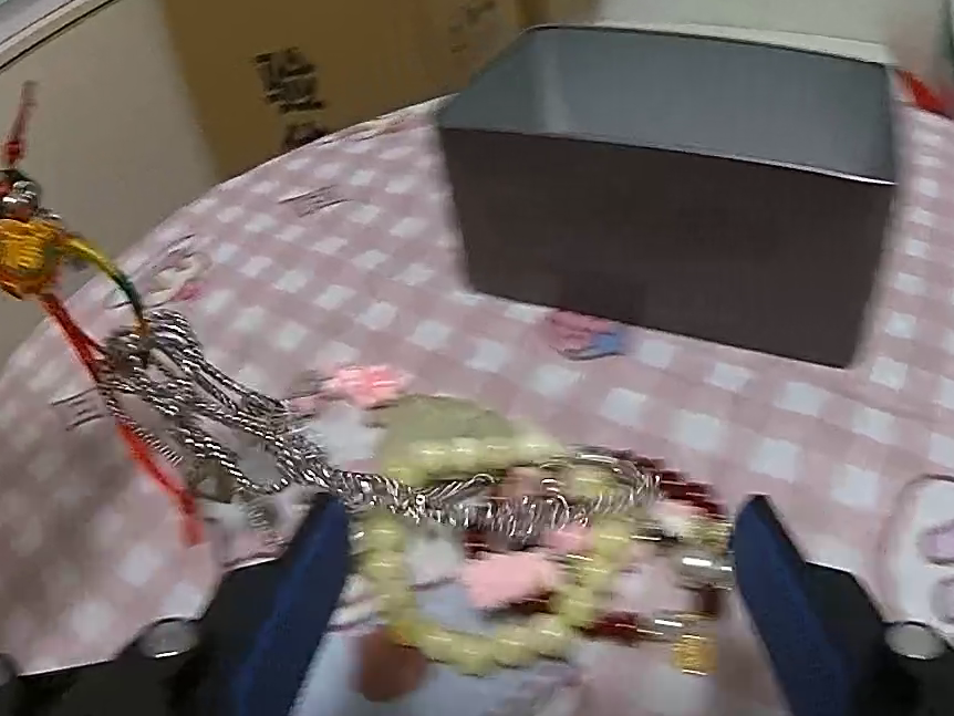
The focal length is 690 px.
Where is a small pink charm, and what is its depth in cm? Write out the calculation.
Pixel: (499, 581)
Endpoints: (467, 590), (555, 563)
Size in pixels = sqrt((555 - 467)^2 + (590 - 563)^2) = 92 px
True size: about 2.1 cm
Depth = focal length * true size / size in pixels = 690 * 2.1 / 92 = 15.8 cm
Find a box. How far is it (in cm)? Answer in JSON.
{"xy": [703, 187], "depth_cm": 17.7}
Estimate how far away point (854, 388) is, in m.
0.192
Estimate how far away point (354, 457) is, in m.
0.193
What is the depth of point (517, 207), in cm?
20.8
